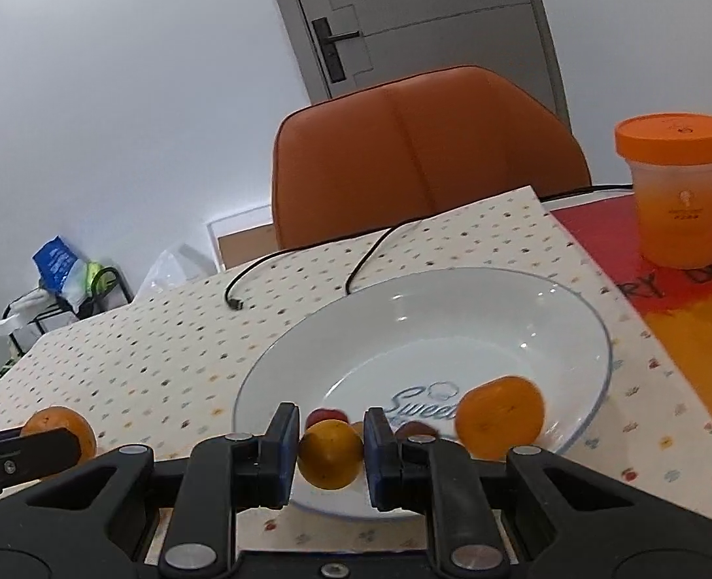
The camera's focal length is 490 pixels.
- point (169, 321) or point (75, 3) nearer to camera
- point (169, 321)
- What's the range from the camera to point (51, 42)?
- 1.53 m
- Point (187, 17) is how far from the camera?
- 1.52 m
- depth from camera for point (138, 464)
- 0.08 m
